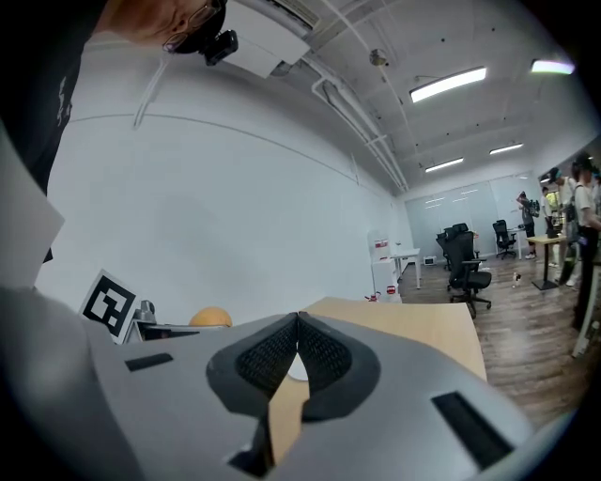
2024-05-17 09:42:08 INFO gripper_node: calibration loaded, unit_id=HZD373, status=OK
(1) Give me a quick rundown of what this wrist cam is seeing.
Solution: It's a fisheye view of a bright indoor workspace with a white wall, exposed ceiling pipes and a wood-look floor. The dark gripper fingers are over a light wooden table, with a black-and-white square marker and a round orange object off to the left. Someone is leaning in at the top left, and there are black office chairs and more people further back on the right.
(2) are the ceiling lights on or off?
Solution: On
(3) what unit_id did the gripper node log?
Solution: The logged unit_id is HZD373.
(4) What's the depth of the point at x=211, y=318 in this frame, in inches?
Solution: 6.5 inches.
